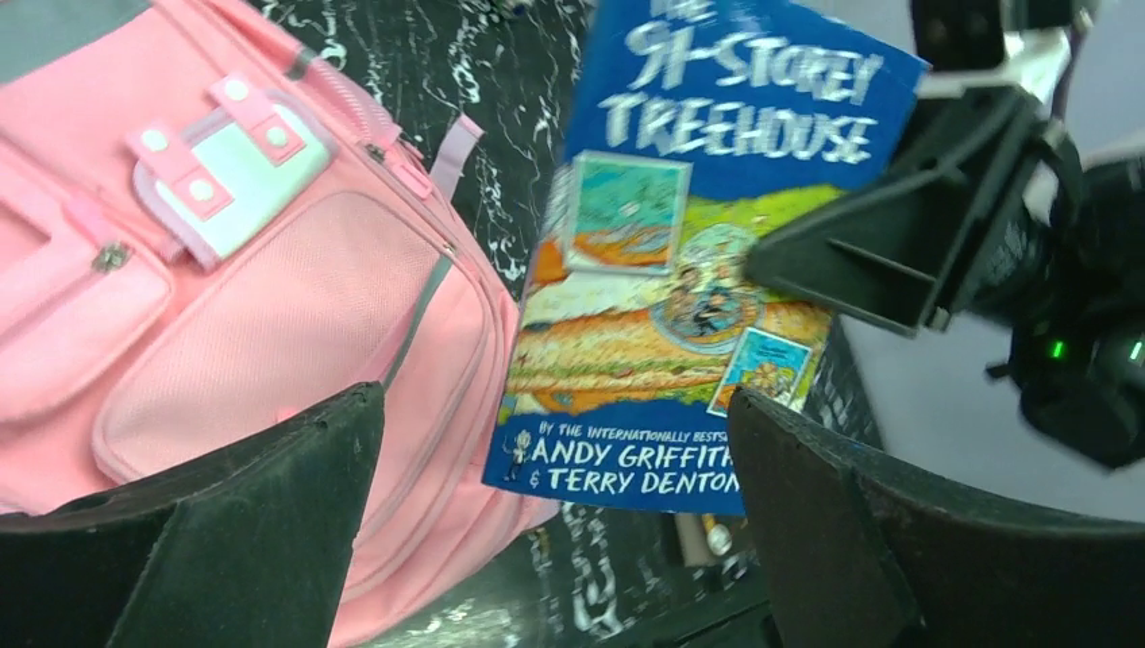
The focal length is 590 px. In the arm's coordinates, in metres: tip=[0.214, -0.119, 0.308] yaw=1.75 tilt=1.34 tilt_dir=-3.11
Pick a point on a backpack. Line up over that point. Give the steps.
Backpack: pixel (245, 263)
Going straight down, the gripper lands at: (338, 499)
Offset right in the picture ≈ -0.072 m
Offset up in the picture ≈ 0.124 m
Picture right, in the arm's axes = (cos(yaw), sin(yaw)) = (cos(1.75), sin(1.75)) = (-0.178, 0.984)
Picture up, in the arm's axes = (-sin(yaw), cos(yaw)) = (-0.984, -0.178)
Move = offset right × picture right + offset up × picture up = -0.072 × (-0.178, 0.984) + 0.124 × (-0.984, -0.178) = (-0.109, -0.093) m
New position = tip + move = (0.214, -0.119) + (-0.109, -0.093) = (0.105, -0.212) m
Length of the move = √((-0.109)² + (-0.093)²) = 0.143 m
Already lined up (within 0.02 m)? 0.143 ≥ 0.02, so no
